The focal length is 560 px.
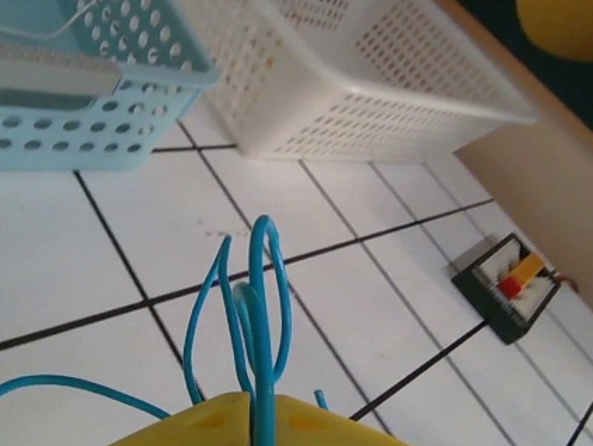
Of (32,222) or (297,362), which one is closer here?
(32,222)

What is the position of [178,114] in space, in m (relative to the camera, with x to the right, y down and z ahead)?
(-0.064, -0.059, 0.299)

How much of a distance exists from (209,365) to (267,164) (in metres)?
0.187

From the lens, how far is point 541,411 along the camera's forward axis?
42.6 centimetres

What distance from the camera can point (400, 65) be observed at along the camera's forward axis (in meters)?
0.635

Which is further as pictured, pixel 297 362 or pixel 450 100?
pixel 450 100

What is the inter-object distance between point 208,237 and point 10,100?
5.42 inches

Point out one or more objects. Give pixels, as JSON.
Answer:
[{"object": "blue cable", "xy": [264, 292]}]

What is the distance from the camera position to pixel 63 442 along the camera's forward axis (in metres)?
0.205

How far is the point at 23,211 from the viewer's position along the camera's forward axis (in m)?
0.260

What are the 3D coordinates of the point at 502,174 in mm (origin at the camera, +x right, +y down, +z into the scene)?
(255, -60, 718)

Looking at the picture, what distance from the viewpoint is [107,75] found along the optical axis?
0.753 feet

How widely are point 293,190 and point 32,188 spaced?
198 millimetres

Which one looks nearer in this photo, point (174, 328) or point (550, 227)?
point (174, 328)

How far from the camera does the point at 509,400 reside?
0.411 metres

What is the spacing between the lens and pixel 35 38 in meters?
0.340

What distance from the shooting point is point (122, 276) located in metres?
0.272

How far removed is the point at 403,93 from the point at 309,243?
0.381 ft
